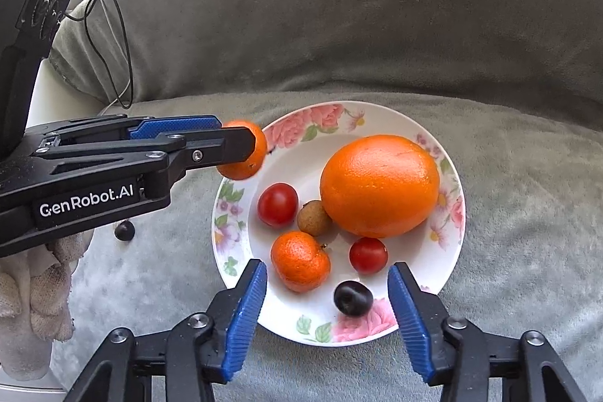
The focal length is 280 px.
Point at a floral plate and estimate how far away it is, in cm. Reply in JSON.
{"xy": [304, 139], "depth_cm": 22.6}
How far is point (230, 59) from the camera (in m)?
0.279
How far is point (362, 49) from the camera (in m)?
0.235
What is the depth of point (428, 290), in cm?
15.2
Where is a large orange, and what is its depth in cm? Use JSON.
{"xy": [380, 184], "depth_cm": 14.9}
